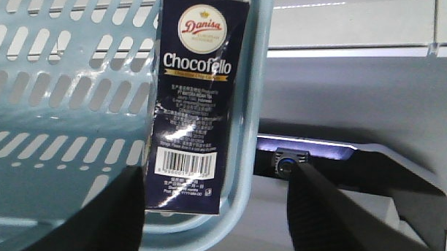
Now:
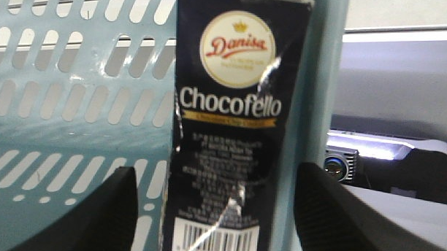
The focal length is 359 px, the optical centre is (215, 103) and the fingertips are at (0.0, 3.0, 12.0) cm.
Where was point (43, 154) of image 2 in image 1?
[32, 134]
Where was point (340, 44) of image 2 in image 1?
[268, 33]
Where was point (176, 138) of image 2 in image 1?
[160, 89]
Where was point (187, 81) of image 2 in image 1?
[168, 49]
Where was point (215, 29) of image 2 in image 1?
[188, 15]
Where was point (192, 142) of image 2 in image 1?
[171, 91]
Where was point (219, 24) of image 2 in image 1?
[191, 12]
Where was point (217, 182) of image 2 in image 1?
[187, 119]
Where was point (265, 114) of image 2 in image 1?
[220, 72]
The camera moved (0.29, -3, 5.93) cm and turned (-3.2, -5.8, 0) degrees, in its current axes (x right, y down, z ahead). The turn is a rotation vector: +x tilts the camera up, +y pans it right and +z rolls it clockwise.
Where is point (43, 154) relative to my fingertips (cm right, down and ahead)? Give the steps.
Same point in image 1: (32, 134)
Lens distortion: small
Corrected for the turn = (32, 134) rotated by (3.2, 5.8, 0) degrees = (76, 113)
Disparity in y = 113 − 154 = -41 px
Pixels from centre = 113 − 103 = 10 px
Depth = (focal length × move down − pixels from centre × move ahead) / disparity = (359 × (-3) − 10 × 5.93) / (-41) = (-1077 − 59.3) / (-41) = -1136.3 / (-41) = 27.7 cm
Right of the camera = (x − centre x) × depth / focal length = (43 − 215) × 27.7 / 359 = -13.3 cm
Down from the camera = (y − centre y) × depth / focal length = (154 − 103) × 27.7 / 359 = 3.9 cm
From the fingertips = (right, down, depth) − fingertips = (-13.3, 3.9, 27.7) − (0.0, 3.0, 12.0) = (-13.3, 0.9, 15.7) cm
Between the fingers? no
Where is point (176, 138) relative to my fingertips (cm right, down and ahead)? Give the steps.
Same point in image 1: (160, 89)
Lens distortion: small
Corrected for the turn = (160, 89) rotated by (3.2, 5.8, 0) degrees = (197, 69)
Disparity in y = 69 − 138 = -69 px
Pixels from centre = 69 − 103 = -34 px
Depth = (focal length × move down − pixels from centre × move ahead) / disparity = (359 × (-3) − (-34) × 5.93) / (-69) = (-1077 − (-201.62)) / (-69) = -875.38 / (-69) = 12.7 cm
Right of the camera = (x − centre x) × depth / focal length = (176 − 215) × 12.7 / 359 = -1.4 cm
Down from the camera = (y − centre y) × depth / focal length = (138 − 103) × 12.7 / 359 = 1.2 cm
From the fingertips = (right, down, depth) − fingertips = (-1.4, 1.2, 12.7) − (0.0, 3.0, 12.0) = (-1.4, -1.8, 0.7) cm
Between the fingers? maybe
